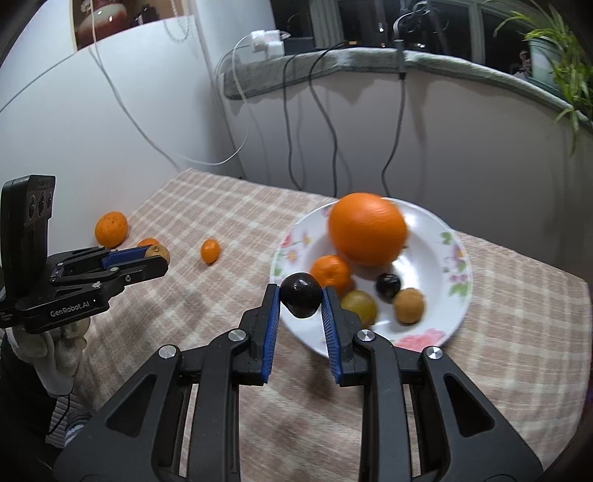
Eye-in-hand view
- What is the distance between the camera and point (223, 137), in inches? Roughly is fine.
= 22
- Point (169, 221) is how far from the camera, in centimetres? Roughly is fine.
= 34
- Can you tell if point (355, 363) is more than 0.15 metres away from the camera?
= no
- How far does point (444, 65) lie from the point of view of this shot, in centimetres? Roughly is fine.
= 21
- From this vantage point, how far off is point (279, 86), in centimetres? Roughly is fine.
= 40
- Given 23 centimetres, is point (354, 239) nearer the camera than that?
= yes
